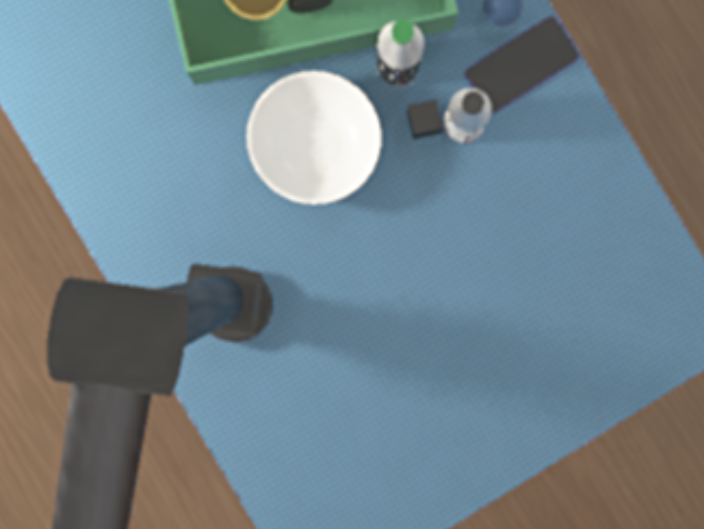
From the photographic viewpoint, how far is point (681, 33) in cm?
253.4

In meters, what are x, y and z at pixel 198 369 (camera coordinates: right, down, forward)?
(-0.216, 0.148, 1.625)

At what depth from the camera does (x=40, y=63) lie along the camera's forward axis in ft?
5.460

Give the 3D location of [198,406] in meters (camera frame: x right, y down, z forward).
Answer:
(-0.216, 0.200, 1.620)

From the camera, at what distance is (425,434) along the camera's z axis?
161.5 cm

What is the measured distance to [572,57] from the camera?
5.425 feet

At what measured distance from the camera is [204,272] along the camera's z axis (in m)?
1.455

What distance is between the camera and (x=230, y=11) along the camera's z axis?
166.7cm

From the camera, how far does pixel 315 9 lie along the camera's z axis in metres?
1.652

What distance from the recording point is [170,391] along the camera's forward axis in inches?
34.67
